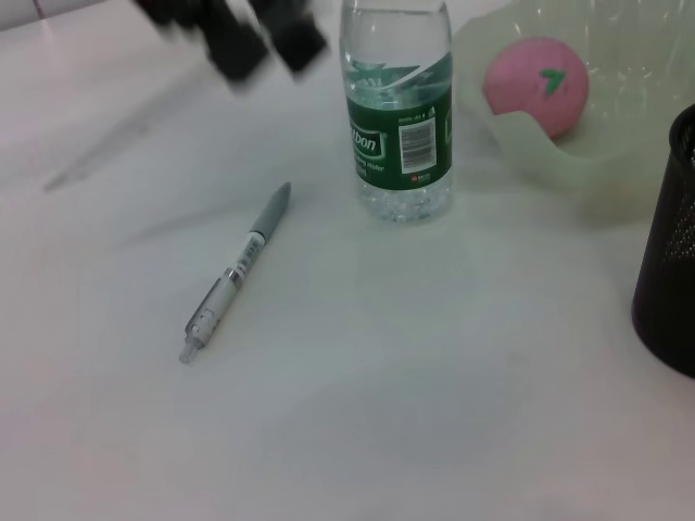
Judging from the image, how far is the surface at 263,177 from the surface at 21,237, in cm? 16.5 cm
Is the surface at 476,474 at a shallower depth than the peach seen at 535,85? True or false? true
90 cm: is the surface at 543,160 farther than that from the camera? True or false? false
If you stretched a string from the peach seen at 535,85 straight to the surface at 476,474, how long would it be, in cm? 24.9 cm
